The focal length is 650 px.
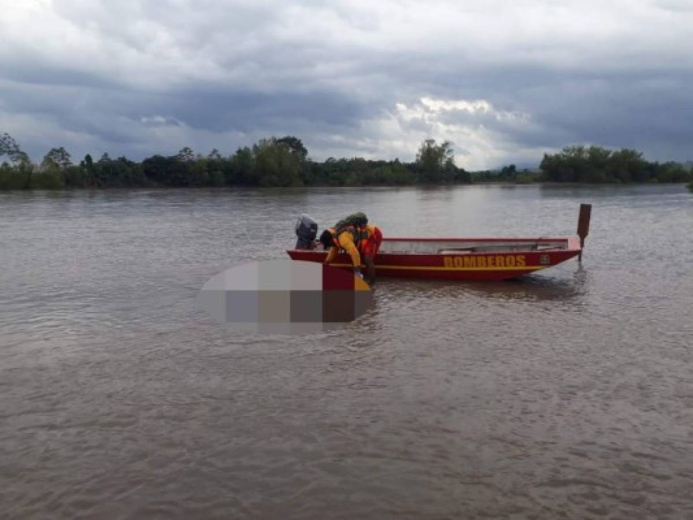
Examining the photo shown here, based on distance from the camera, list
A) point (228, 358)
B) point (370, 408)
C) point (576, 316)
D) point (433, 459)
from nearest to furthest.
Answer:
1. point (433, 459)
2. point (370, 408)
3. point (228, 358)
4. point (576, 316)

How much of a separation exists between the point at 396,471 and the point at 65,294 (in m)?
11.3

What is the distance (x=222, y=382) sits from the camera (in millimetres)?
8547

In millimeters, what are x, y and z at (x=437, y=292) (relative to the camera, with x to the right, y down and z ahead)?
(2086, 751, 14953)

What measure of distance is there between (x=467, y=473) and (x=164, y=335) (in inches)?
258

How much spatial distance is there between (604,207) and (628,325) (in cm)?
3828

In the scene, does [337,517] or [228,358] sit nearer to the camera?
[337,517]

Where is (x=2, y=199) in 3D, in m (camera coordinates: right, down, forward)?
(-32.51, -5.76, 61.50)

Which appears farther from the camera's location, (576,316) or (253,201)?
(253,201)

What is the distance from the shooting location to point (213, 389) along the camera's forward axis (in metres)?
8.29

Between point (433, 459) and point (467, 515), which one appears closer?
point (467, 515)

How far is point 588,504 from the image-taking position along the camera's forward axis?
5.46m

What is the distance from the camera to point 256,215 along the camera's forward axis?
40875 millimetres

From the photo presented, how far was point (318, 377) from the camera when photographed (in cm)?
874

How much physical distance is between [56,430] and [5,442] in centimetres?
50

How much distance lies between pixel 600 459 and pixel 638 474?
38 cm

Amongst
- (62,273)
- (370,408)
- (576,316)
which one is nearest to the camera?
(370,408)

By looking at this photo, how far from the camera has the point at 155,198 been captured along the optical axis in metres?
65.8

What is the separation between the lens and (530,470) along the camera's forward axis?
6023 millimetres

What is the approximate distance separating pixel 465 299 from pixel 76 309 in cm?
813

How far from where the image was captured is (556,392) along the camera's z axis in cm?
805

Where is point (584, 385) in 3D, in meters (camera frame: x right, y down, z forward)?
(3.02, 1.60, 8.27)

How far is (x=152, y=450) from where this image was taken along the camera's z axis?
6.51 meters
